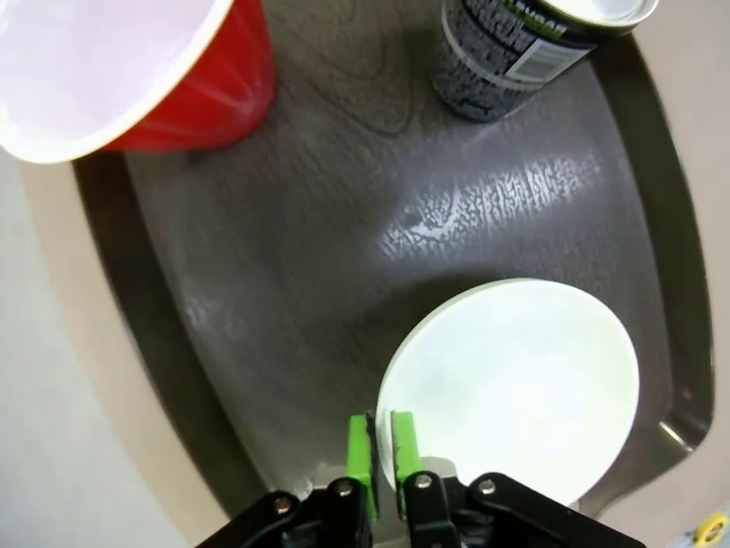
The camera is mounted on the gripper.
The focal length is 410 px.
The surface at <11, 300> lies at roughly 20.5 cm from the camera.
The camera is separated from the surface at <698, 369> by 18.3 cm.
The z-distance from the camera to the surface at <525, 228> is 19.0 cm.
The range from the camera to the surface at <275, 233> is 19.2 cm.
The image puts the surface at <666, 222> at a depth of 17.7 cm.
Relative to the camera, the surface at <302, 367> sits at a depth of 20.1 cm.
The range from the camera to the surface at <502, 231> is 19.0 cm.
